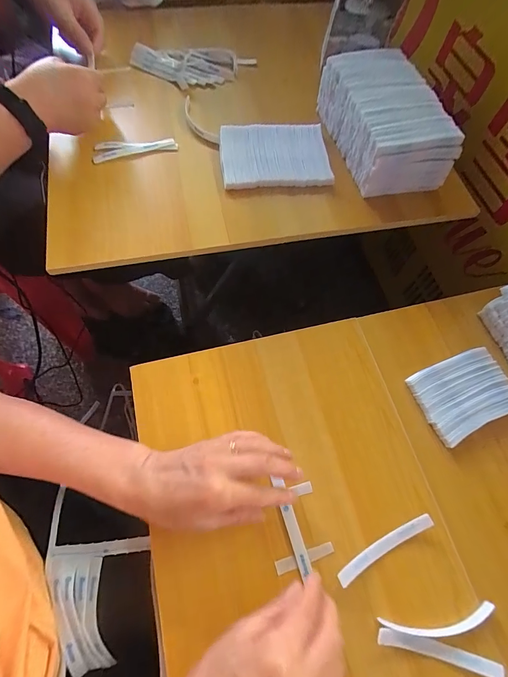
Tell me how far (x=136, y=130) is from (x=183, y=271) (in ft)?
0.942

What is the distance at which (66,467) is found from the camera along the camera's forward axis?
308 millimetres

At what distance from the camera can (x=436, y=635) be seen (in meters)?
0.311

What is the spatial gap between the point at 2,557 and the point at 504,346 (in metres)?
0.590

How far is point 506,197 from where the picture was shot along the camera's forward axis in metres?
0.537

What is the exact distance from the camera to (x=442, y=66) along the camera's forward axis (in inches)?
23.42

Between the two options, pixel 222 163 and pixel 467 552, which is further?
pixel 222 163

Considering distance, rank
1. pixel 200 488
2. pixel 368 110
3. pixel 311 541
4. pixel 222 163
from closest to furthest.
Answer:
1. pixel 200 488
2. pixel 311 541
3. pixel 368 110
4. pixel 222 163

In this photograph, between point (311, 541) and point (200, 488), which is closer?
point (200, 488)

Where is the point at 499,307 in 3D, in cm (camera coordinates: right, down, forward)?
(31.7, -4.0, 43.5)

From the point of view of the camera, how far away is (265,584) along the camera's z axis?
32.6cm

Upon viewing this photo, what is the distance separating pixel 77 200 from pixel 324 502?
0.559 metres

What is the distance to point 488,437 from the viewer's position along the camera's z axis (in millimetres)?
399

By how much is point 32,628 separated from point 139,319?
775 millimetres

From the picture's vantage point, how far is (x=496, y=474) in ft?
1.275

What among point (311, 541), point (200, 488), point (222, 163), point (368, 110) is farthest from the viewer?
point (222, 163)

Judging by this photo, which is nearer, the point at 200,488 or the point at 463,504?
the point at 200,488

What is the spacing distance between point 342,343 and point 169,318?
26.76 inches

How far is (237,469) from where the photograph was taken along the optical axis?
30.4 centimetres

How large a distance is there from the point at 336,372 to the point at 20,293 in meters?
0.573

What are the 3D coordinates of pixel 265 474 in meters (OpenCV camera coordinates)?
(0.011, 0.126, 0.312)

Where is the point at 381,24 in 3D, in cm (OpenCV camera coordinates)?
(20.6, -51.1, 54.7)

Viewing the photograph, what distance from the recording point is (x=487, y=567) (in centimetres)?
35.6
